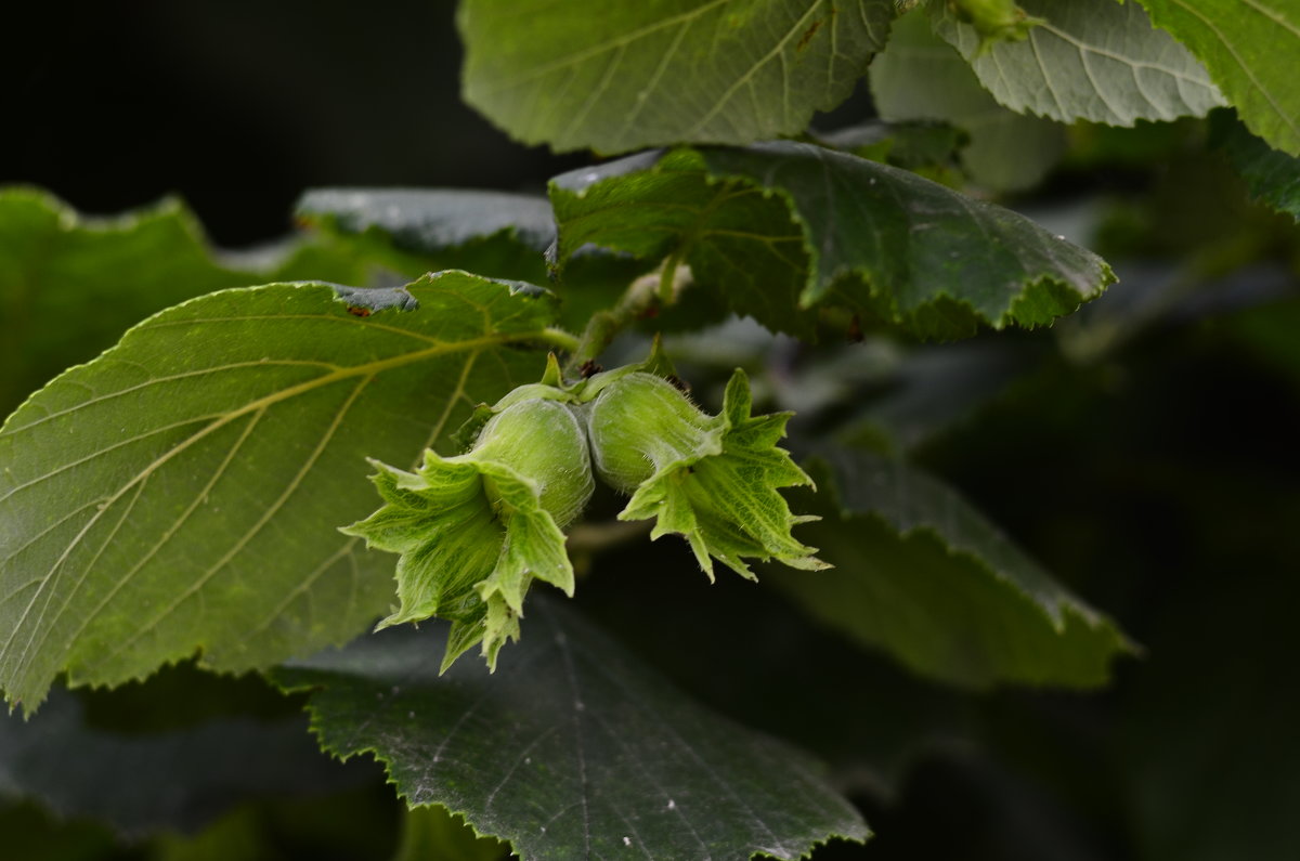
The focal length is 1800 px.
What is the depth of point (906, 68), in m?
0.300
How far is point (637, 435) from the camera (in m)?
0.227
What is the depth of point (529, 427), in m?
0.226
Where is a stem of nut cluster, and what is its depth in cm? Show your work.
Position in the image: (618, 317)
Opposite edges: (564, 369), (676, 259)
Apparent size = sqrt((676 - 564)**2 + (369 - 259)**2) = 157 px
True size ~ 2.3 cm
Depth = focal length * true size / apparent size = 1800 * 2.3 / 157 = 26.4 cm
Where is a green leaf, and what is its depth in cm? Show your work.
Position in the image: (828, 239)
Opposite edges: (551, 193), (1109, 283)
Apparent size = sqrt((1109 - 551)**2 + (283 - 193)**2) = 565 px
True size ~ 7.4 cm
Depth = focal length * true size / apparent size = 1800 * 7.4 / 565 = 23.6 cm
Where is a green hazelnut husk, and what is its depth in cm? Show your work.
Position in the image: (483, 522)
Opposite edges: (416, 621), (564, 405)
Apparent size = sqrt((564 - 416)**2 + (621 - 405)**2) = 262 px
True size ~ 3.2 cm
Depth = focal length * true size / apparent size = 1800 * 3.2 / 262 = 22.0 cm
